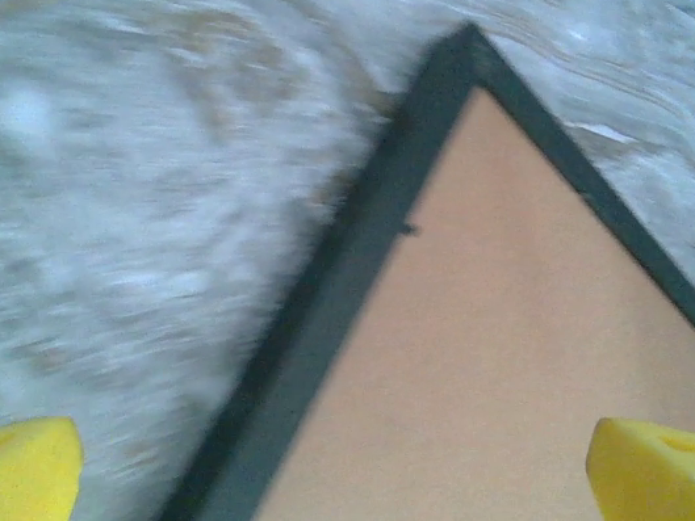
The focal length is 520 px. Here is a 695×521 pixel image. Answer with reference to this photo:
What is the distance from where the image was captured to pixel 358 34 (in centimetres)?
21.4

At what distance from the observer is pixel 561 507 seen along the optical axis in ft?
0.817

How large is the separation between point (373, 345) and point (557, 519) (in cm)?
13.9

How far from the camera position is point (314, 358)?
173 mm

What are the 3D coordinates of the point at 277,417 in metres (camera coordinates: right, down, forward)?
(-0.022, 0.050, 0.165)

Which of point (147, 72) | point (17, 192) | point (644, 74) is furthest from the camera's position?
point (644, 74)

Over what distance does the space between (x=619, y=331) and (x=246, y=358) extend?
0.664 feet

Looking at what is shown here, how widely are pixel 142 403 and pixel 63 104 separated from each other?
96 millimetres

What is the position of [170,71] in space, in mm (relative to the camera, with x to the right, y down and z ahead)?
(-60, -64, 170)

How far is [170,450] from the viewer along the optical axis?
0.543 ft

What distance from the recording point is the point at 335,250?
0.613ft

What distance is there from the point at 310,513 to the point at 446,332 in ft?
0.281

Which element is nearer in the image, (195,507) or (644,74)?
(195,507)

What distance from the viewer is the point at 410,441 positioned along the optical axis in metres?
0.201

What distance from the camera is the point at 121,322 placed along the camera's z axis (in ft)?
0.523

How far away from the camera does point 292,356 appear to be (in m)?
0.169

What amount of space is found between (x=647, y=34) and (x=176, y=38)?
1.027 ft

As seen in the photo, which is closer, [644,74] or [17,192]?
[17,192]

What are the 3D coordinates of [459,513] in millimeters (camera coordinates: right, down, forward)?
(46, 104, 213)

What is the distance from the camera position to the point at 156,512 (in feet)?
0.532

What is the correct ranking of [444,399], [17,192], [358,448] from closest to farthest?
[17,192] < [358,448] < [444,399]

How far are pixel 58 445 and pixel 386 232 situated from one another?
13.1 centimetres

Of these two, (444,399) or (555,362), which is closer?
(444,399)
